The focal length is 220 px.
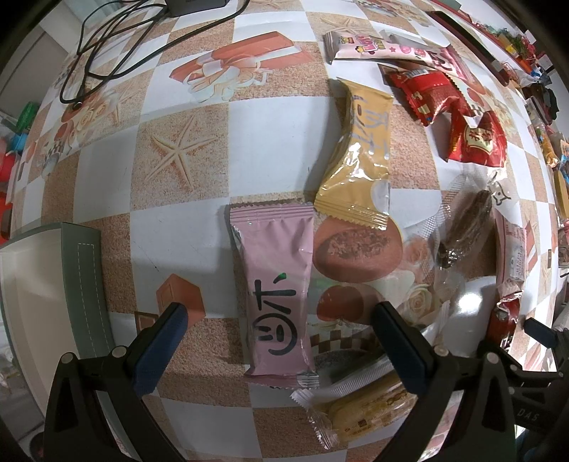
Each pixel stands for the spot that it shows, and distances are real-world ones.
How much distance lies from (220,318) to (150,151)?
0.136m

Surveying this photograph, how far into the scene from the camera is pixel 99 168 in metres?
0.137

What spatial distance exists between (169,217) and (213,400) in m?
0.147

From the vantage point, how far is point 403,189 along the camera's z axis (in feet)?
0.460

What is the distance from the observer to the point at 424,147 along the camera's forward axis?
0.470 feet

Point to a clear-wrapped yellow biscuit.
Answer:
(359,408)

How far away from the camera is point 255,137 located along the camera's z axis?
0.138 meters

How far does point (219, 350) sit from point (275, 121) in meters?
0.168

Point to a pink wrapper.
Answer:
(275, 284)

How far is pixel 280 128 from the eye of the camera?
13.9 centimetres

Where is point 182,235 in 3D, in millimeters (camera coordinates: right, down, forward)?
(-66, -5, 138)

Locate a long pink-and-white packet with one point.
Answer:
(387,49)

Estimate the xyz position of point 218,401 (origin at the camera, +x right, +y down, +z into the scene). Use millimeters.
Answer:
(-50, 129, 138)

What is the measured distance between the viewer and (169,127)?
0.139 m

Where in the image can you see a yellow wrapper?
[359,152]

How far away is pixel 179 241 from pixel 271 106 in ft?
0.383

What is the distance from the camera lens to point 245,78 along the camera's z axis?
0.140 meters

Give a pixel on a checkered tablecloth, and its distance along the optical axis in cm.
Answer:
(185, 234), 13.8 cm

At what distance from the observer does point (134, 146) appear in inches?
5.43
